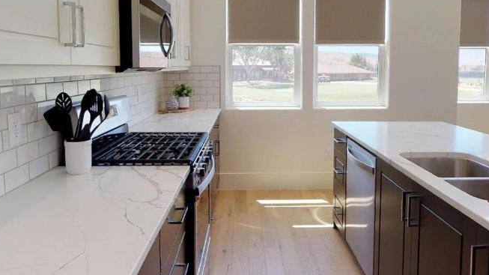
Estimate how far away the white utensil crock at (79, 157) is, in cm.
150.7
